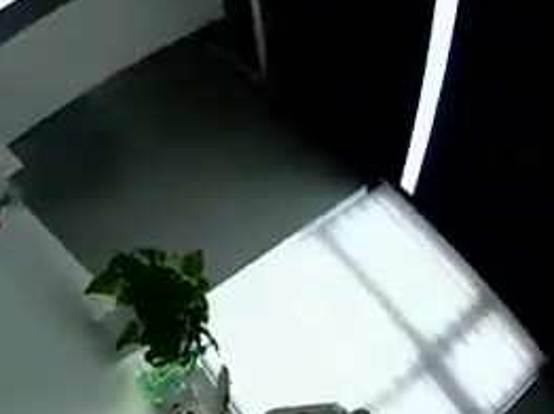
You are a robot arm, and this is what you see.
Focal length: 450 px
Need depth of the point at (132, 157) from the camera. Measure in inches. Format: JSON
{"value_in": 130.8}

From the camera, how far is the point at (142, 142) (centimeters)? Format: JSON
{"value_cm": 340.5}

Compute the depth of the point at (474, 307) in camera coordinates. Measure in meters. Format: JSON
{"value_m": 2.679}

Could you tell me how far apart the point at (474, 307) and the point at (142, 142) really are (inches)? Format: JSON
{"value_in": 105.9}

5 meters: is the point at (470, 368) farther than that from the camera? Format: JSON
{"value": false}

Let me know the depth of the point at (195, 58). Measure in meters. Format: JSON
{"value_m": 4.016}

